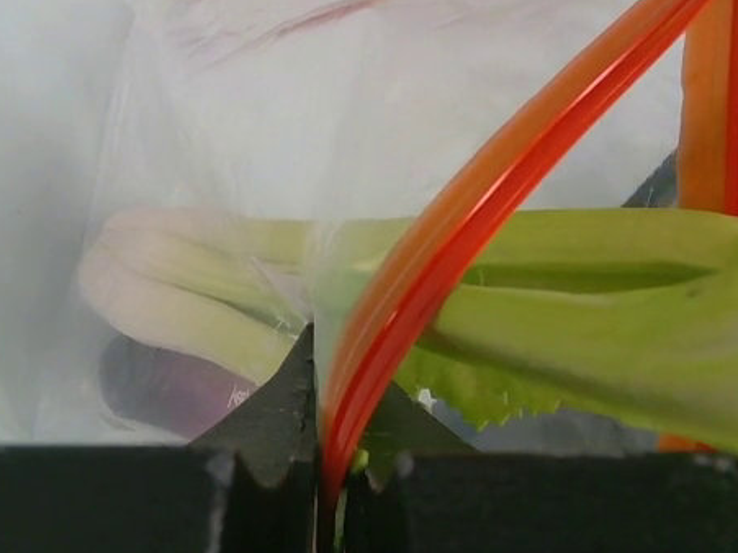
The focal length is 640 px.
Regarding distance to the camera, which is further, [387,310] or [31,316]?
[31,316]

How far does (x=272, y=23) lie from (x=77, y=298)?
7.45 inches

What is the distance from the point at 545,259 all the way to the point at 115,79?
266 millimetres

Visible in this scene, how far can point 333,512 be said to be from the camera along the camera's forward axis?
8.7 cm

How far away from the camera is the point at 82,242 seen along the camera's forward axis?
0.300m

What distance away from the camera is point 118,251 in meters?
0.300

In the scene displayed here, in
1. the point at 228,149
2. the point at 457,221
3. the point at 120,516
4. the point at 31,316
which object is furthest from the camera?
the point at 228,149

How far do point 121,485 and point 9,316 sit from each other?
11.43 inches

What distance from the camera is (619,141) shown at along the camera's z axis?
48.5 centimetres

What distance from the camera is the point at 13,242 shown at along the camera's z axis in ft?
0.939

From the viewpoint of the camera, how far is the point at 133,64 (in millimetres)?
319

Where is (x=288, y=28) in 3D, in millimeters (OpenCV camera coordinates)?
(-47, -145, 369)

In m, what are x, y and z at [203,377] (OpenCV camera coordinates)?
(-0.082, 0.049, 0.318)

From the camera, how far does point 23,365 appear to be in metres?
0.285

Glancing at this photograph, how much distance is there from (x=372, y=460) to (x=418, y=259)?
0.104ft

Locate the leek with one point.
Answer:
(203, 282)

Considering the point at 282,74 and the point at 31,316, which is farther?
the point at 282,74

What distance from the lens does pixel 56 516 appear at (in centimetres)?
3.3

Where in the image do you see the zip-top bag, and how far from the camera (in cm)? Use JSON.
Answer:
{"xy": [301, 94], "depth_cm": 36.8}
